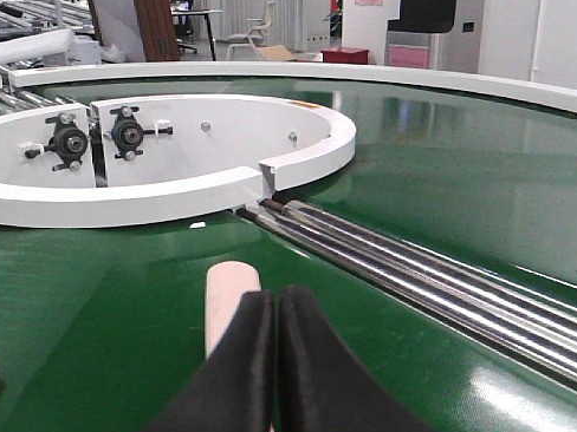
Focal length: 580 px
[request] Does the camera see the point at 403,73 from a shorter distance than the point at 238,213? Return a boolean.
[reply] False
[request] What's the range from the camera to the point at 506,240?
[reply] 61.8cm
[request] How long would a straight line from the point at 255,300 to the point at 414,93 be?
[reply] 135.3cm
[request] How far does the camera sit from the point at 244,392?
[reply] 8.5cm
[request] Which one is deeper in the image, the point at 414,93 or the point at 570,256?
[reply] The point at 414,93
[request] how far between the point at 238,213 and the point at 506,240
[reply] 29.7cm
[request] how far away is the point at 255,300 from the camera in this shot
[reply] 11.9cm
